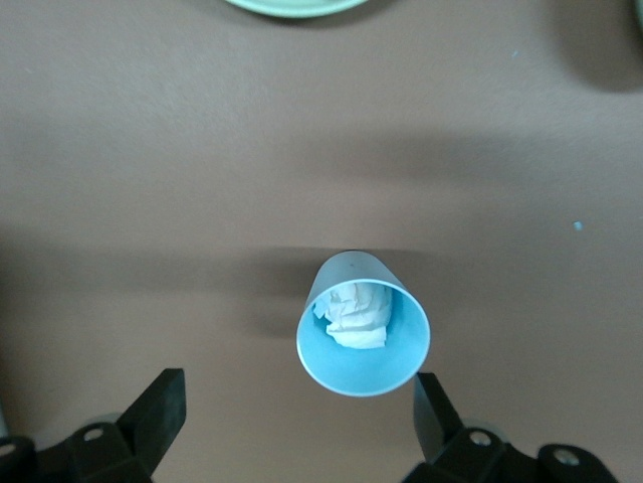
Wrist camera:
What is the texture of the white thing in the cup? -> Crumpled and wrinkled
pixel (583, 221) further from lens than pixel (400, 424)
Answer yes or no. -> no
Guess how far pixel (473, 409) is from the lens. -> 33.9 cm
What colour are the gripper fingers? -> Black
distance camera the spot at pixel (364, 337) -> 26.6 cm
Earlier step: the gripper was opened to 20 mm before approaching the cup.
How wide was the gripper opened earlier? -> 20 mm
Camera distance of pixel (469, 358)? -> 32.3 cm
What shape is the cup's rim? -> The cup's rim is round.
